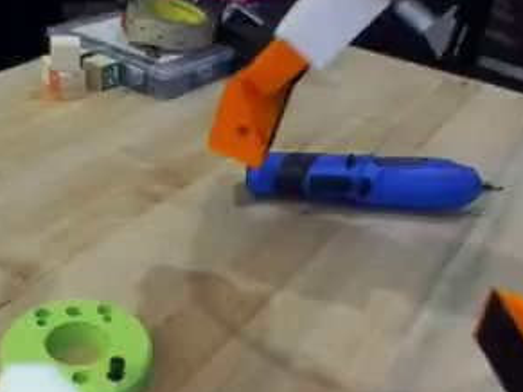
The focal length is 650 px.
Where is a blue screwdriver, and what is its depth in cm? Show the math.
Location: (369, 180)
Endpoints: (371, 206), (374, 156)
Span in the image = sqrt((374 - 371)^2 + (206 - 156)^2) = 50 px
Real span ≈ 4.2 cm
Distance = focal length * real span / span in the image = 650 * 4.2 / 50 = 54.6 cm
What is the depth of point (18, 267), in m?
0.47
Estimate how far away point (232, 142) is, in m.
0.42
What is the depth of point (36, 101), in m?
0.70
